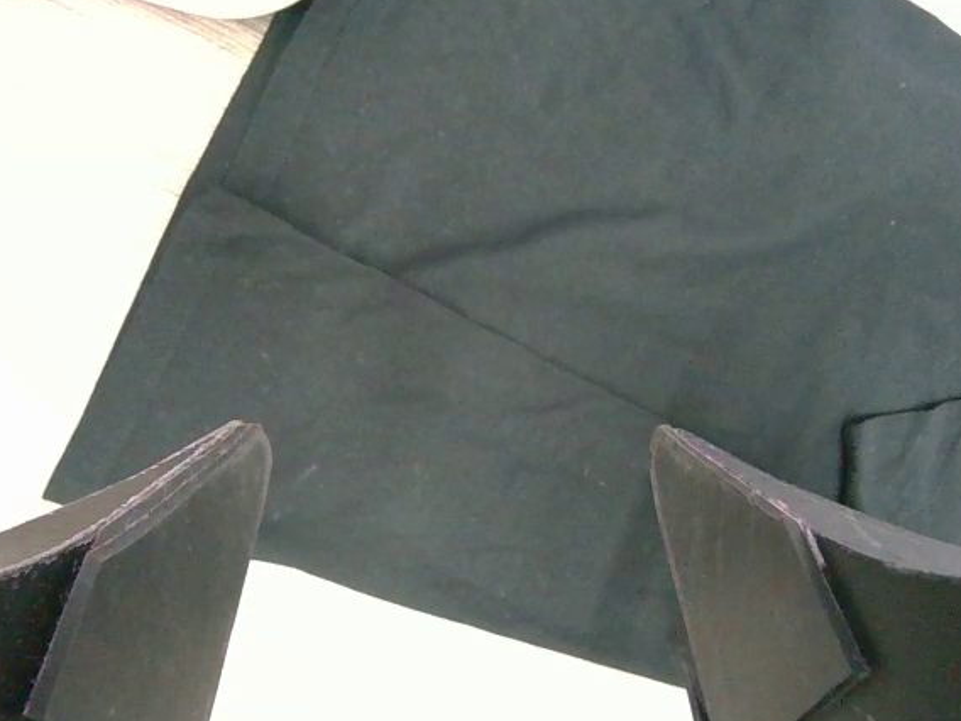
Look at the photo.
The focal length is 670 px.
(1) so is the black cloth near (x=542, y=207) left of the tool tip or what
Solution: No.
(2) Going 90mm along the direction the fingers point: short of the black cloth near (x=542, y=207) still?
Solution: Yes.
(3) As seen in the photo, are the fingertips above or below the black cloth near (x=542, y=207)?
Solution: Below.
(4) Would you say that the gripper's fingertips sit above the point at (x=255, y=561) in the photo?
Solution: Yes.
